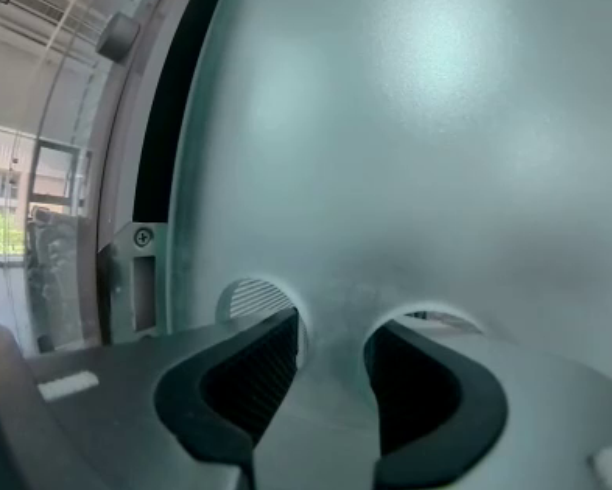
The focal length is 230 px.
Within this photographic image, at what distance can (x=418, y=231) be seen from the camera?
0.103 m

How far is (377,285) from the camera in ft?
0.369

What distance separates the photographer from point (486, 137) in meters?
0.086

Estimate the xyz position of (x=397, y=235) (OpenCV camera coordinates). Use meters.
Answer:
(0.043, -0.004, 0.106)

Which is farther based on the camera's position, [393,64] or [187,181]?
[187,181]

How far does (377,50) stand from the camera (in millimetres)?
92

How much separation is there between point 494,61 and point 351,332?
0.164m

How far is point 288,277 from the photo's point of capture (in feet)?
0.407

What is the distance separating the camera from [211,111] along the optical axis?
0.395 feet

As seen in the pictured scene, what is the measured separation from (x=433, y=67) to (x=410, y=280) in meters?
0.110

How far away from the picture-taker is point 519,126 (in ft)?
0.261

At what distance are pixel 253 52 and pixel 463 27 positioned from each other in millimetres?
123

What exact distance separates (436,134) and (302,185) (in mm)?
71

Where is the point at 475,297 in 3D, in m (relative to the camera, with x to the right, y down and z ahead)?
(0.083, 0.030, 0.101)

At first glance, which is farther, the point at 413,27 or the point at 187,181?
the point at 187,181

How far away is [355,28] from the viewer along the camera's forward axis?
9.3cm

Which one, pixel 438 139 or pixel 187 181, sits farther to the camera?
pixel 187 181

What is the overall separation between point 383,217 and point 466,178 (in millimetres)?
45

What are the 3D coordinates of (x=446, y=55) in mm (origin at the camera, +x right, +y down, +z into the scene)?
(71, -96, 83)

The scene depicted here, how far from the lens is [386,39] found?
3.53 inches
